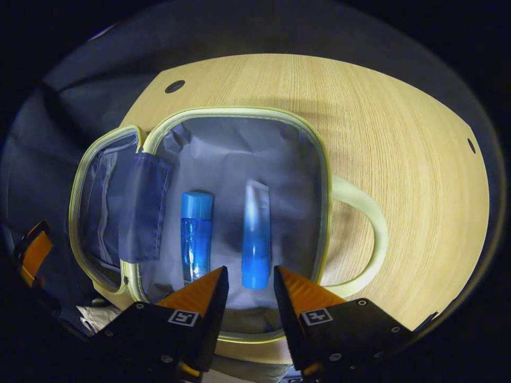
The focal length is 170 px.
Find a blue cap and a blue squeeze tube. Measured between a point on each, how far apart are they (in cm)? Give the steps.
Blue cap: at (196, 206), depth ≈ 20.4 cm
Blue squeeze tube: at (255, 239), depth ≈ 17.7 cm
Difference in the image plane ≈ 8.1 cm
Depth difference = 20.4 − 17.7 = 2.7 cm
Distance = √(difference in the image plane² + depth difference²) = √(8.1² + 2.7²) = 8.5 cm
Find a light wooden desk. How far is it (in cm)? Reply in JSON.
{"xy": [384, 133], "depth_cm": 19.4}
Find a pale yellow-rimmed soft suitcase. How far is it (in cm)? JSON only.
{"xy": [277, 115], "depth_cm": 16.2}
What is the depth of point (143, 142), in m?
0.191
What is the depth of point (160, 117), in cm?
28.9
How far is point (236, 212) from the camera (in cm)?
21.5
